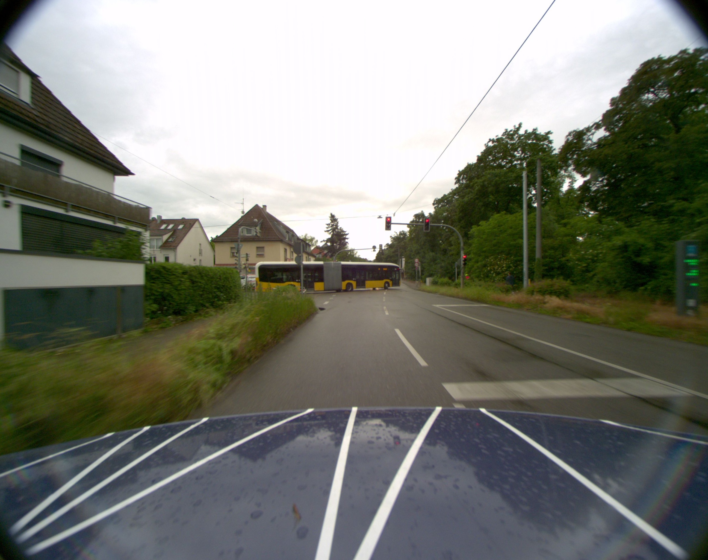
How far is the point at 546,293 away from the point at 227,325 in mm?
12670

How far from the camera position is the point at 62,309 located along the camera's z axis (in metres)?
4.98

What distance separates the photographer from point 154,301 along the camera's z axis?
24.6 ft

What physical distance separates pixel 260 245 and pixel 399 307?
3008 cm

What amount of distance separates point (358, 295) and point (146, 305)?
16461mm

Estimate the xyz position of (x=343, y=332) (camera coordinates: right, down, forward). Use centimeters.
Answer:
(-37, 154, 766)

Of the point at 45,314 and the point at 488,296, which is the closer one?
the point at 45,314

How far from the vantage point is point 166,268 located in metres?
7.80

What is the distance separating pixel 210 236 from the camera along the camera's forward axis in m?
45.5

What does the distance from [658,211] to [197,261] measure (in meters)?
52.7

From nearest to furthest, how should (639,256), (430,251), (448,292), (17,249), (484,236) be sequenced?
(17,249) → (639,256) → (448,292) → (484,236) → (430,251)

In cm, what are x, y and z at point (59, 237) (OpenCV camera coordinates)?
(-1041, -160, 874)

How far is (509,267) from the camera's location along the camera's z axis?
22874 mm

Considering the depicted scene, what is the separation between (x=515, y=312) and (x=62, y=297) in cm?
1484

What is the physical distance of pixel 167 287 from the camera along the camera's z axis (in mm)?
7866

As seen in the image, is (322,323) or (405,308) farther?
(405,308)

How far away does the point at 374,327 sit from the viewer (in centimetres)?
826

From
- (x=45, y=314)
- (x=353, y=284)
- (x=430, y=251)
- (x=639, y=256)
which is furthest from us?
(x=430, y=251)

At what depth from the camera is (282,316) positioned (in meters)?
6.88

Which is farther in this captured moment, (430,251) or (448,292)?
(430,251)

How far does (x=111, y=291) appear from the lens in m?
5.96

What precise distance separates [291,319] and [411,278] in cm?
6139

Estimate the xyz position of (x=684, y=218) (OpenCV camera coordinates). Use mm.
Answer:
(15467, -2997, 11678)
